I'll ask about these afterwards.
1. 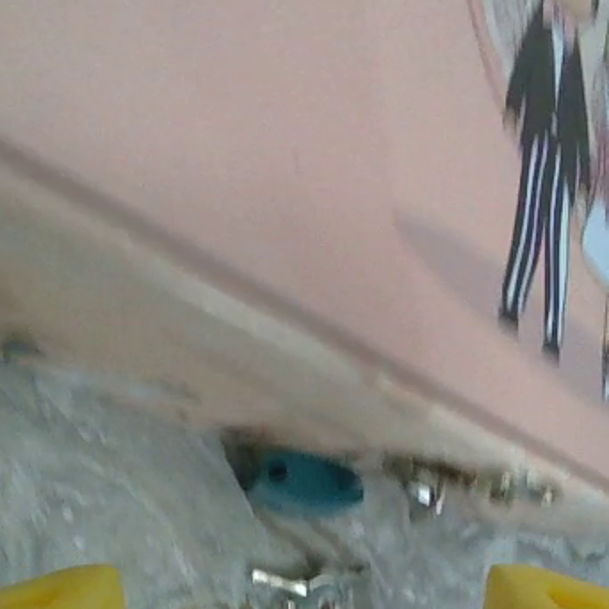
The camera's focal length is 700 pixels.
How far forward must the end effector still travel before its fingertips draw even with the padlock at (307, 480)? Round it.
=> 0.07 metres
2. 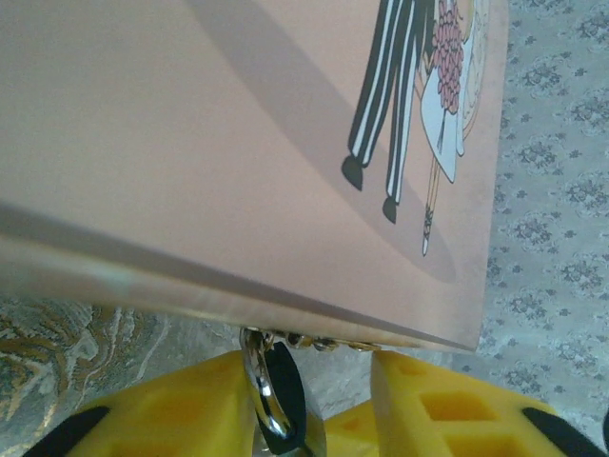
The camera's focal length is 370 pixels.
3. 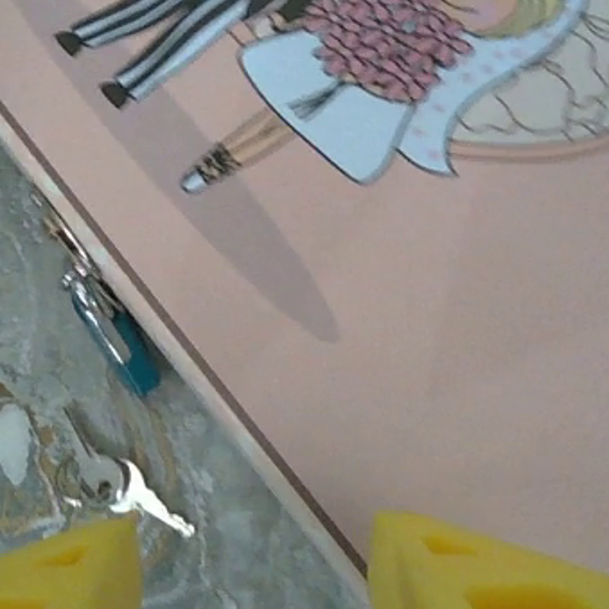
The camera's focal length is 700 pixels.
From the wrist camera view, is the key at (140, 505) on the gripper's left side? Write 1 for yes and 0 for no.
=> 1
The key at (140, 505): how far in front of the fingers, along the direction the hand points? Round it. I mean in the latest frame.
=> 0.07 metres
